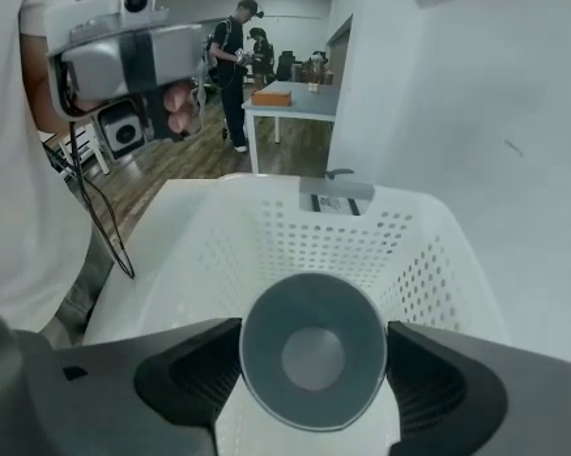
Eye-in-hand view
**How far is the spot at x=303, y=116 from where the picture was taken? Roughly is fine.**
118 cm

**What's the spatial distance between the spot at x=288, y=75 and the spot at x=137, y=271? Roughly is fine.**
645 cm

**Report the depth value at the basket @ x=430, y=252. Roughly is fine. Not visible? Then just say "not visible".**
20 cm

